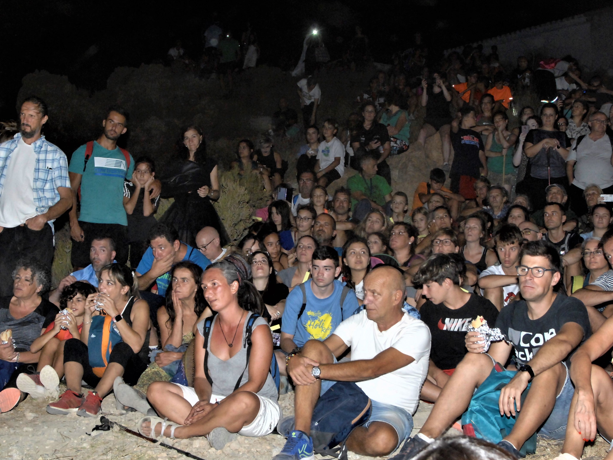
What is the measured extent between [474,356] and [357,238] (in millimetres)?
2601

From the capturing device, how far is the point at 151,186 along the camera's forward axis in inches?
283

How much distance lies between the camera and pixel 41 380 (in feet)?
16.9

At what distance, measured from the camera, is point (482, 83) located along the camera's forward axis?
1280 cm

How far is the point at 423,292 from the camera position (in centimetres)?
501

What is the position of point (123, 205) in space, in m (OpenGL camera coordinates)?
(-1.82, 0.25, -6.93)

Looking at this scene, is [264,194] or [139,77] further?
[139,77]

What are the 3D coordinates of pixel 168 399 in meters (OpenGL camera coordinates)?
(-0.90, -1.11, -4.59)

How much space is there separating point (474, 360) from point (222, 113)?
46.8ft

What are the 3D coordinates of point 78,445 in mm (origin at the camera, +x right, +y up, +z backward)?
(-1421, -1341, -4341)

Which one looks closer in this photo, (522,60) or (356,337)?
(356,337)

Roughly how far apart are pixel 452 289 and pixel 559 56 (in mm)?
13835

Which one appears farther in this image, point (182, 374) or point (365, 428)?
point (182, 374)

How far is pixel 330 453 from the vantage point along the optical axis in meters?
4.24

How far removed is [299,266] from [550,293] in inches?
109

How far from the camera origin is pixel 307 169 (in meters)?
10.9

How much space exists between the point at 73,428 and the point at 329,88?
1462cm

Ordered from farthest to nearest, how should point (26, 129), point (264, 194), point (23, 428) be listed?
point (264, 194) > point (26, 129) > point (23, 428)

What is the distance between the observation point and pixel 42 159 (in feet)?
19.8

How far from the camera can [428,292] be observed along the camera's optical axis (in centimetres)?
493

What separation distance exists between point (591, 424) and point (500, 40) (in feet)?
54.3

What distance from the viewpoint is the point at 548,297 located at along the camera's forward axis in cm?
441

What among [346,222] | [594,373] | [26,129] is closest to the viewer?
[594,373]
